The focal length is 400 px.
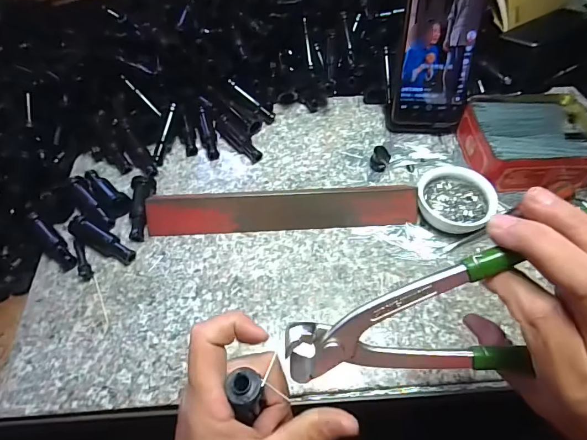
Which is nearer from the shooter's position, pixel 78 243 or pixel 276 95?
pixel 78 243

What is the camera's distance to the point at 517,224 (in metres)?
0.186

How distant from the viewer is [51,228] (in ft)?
1.285

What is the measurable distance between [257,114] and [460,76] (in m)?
0.229

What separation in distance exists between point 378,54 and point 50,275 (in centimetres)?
43.0

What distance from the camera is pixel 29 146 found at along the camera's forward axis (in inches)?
16.93

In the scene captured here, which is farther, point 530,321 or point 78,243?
point 78,243

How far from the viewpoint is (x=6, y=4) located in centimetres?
60.8

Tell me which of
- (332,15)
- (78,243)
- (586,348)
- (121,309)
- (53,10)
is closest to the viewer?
(586,348)

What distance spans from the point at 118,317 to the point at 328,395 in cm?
18.6

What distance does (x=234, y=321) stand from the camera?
218 mm

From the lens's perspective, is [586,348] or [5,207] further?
[5,207]

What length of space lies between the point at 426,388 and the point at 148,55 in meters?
0.458

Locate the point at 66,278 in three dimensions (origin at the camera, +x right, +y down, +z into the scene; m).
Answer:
(-0.206, 0.053, 0.367)

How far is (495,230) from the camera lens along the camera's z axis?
0.192 meters

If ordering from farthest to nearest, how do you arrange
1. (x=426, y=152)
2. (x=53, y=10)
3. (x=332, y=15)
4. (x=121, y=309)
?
1. (x=53, y=10)
2. (x=332, y=15)
3. (x=426, y=152)
4. (x=121, y=309)

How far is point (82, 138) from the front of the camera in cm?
46.1

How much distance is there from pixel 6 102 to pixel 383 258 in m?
0.442

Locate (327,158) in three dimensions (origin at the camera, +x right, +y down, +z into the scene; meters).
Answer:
(0.039, -0.069, 0.453)

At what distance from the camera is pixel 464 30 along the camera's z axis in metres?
0.408

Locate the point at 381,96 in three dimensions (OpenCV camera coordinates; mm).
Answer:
(110, -154, 500)

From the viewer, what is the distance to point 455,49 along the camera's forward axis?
419 mm

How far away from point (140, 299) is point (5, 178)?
8.04 inches
